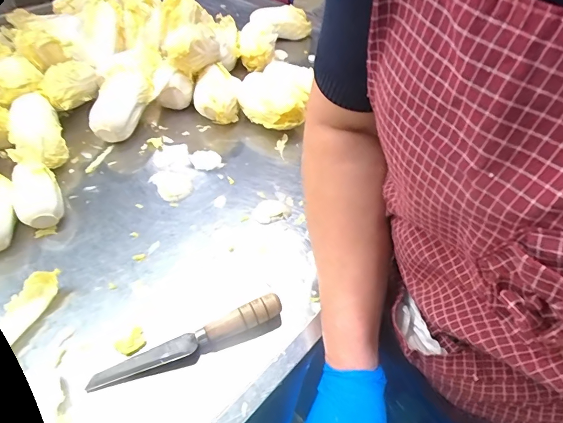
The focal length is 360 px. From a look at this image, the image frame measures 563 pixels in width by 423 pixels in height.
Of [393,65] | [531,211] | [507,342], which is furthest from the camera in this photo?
[507,342]

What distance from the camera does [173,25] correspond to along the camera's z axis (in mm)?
693

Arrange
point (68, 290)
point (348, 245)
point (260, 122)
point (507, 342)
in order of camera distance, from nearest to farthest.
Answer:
point (507, 342), point (348, 245), point (68, 290), point (260, 122)

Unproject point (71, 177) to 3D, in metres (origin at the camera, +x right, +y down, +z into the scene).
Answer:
(-0.317, -0.052, 0.543)

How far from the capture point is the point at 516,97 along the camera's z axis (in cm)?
15.0

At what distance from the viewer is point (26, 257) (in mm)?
439

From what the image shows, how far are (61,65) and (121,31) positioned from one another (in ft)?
0.458

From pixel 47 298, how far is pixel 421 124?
0.411 m

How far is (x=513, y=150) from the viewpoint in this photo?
0.526ft

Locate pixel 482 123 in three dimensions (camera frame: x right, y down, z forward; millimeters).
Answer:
(87, -38, 162)

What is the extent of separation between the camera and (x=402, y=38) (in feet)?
0.633

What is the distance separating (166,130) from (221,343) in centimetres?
40.0

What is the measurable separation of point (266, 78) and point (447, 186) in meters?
0.519

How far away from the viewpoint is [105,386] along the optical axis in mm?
340

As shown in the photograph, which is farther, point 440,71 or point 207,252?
point 207,252

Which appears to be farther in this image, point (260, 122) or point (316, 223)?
point (260, 122)

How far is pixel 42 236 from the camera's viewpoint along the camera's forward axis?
1.505ft

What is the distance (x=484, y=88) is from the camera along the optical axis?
0.157 m

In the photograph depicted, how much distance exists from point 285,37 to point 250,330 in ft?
2.339

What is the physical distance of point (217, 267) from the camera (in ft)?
1.464

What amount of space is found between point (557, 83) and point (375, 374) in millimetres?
264

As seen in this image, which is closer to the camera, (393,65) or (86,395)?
(393,65)

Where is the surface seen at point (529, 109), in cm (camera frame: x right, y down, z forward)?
(9.9, -4.0, 15.0)
